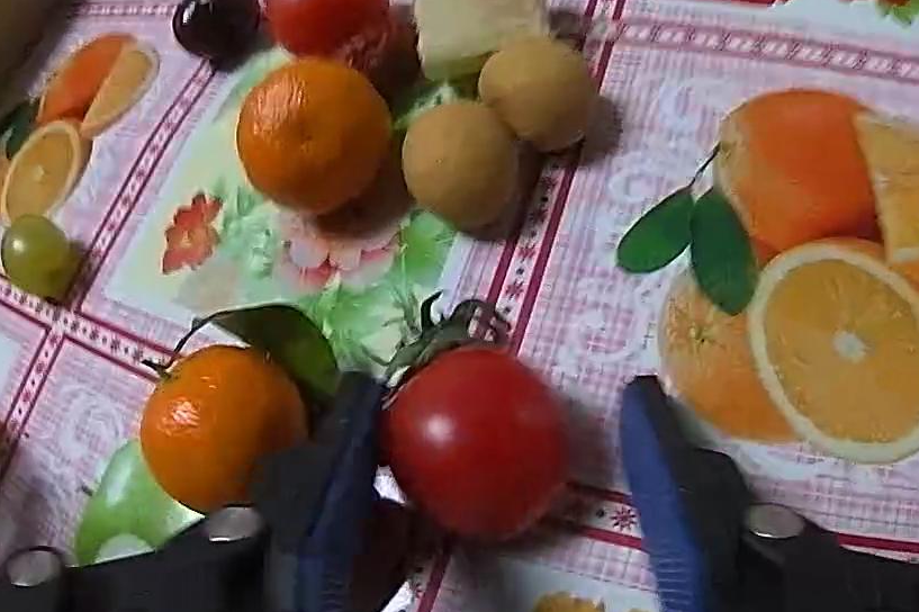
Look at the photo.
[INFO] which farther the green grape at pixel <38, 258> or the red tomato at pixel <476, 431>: the green grape
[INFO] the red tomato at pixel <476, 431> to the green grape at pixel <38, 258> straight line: 14 cm
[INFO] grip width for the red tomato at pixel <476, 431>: 3 cm
